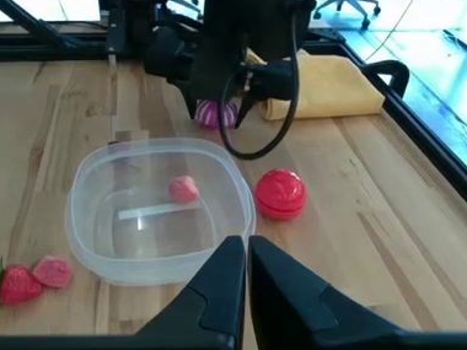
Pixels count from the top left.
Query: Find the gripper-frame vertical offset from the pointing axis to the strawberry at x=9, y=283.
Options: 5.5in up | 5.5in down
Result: 5.5in down
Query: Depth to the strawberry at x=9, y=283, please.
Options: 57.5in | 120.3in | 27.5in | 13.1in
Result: 13.1in
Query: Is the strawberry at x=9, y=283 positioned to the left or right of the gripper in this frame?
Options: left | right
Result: left
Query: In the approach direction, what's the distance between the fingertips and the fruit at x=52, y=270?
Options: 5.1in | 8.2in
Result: 8.2in
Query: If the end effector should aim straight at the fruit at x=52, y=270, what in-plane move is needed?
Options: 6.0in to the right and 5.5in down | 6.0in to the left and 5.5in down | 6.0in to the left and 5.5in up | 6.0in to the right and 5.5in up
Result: 6.0in to the left and 5.5in down
